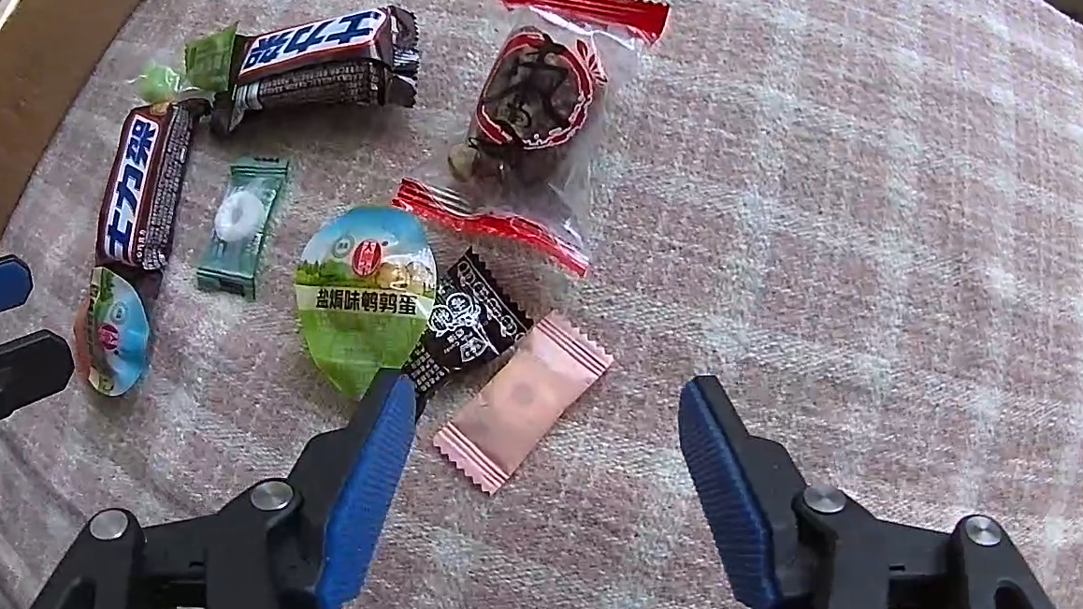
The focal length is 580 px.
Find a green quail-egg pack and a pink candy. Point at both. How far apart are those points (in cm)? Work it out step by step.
Green quail-egg pack: at (364, 309), depth ≈ 14.4 cm
Pink candy: at (522, 401), depth ≈ 14.8 cm
Difference in the image plane ≈ 4.8 cm
Depth difference = 14.8 − 14.4 = 0.4 cm
Total distance = √(difference in the image plane² + depth difference²) = √(4.8² + 0.4²) = 4.8 cm
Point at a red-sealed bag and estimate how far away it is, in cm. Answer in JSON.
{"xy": [536, 105], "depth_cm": 14.7}
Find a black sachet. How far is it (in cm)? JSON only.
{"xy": [470, 327], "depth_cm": 15.2}
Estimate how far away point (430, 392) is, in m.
0.150
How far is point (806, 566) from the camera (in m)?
0.064
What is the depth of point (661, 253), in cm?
16.1
